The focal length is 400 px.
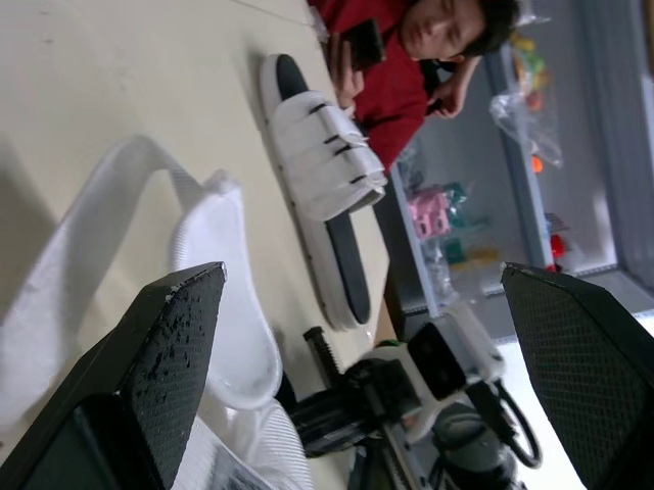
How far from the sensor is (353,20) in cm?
87.1

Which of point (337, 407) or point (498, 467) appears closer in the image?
point (337, 407)

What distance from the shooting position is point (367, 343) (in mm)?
478

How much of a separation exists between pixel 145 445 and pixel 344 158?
30.0 centimetres

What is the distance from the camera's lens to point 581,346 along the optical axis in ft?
0.231

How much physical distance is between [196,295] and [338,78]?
77.1 cm

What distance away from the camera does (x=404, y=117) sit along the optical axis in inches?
41.03

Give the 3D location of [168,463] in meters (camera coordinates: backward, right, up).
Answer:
(-0.068, -0.027, -0.038)

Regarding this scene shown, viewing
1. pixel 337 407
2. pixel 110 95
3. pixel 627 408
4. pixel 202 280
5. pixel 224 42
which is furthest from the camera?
pixel 224 42

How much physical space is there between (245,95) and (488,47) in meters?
0.879

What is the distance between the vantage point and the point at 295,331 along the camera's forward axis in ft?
1.004

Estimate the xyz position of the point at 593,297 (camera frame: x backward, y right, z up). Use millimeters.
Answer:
(-72, 48, -10)

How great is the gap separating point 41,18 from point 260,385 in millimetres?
164

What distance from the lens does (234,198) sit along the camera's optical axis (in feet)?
0.463

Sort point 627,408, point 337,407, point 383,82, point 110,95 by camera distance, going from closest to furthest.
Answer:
1. point 627,408
2. point 110,95
3. point 337,407
4. point 383,82

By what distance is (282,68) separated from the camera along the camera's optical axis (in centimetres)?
34.7

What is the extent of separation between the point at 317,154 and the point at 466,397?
215mm

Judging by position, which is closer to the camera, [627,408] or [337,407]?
[627,408]

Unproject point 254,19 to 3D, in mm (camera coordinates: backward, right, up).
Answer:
(-373, -68, 211)

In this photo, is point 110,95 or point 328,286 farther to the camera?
point 328,286

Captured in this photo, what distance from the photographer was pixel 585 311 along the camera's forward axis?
7.0 centimetres

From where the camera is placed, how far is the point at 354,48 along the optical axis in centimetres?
75.5

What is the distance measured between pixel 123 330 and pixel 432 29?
1.062 m
